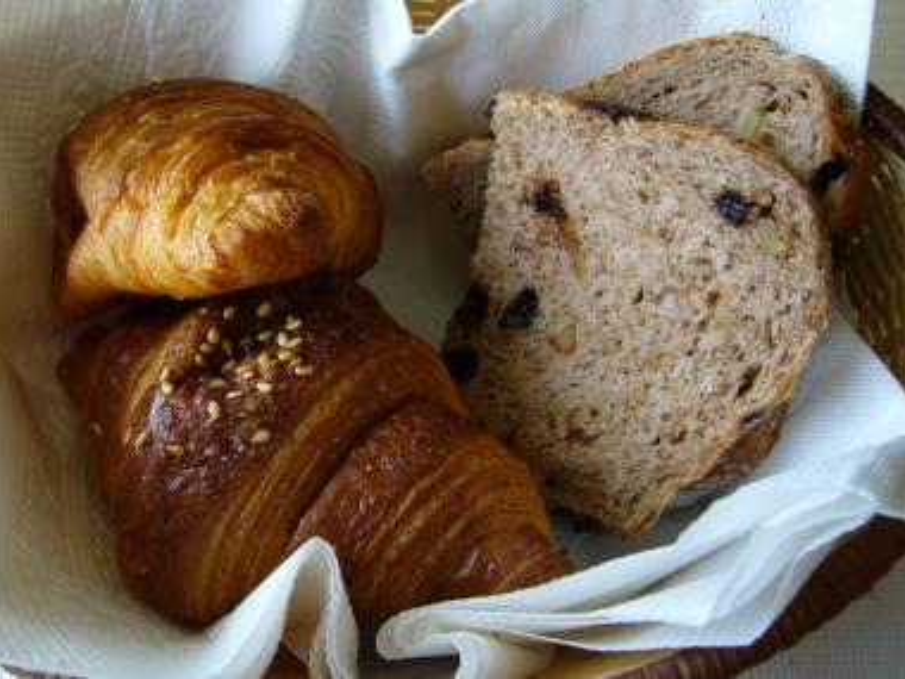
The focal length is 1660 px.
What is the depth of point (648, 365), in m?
0.422
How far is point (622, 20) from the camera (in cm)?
45.2
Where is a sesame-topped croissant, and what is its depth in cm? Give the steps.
Location: (296, 456)
Edges: (63, 380), (563, 556)
Apparent size = √((563 − 63)² + (556 − 380)²) = 530 px
True size ≈ 12.5 cm
Distance = focal length × true size / apparent size = 1660 × 12.5 / 530 = 39.2 cm
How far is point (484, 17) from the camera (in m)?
0.445
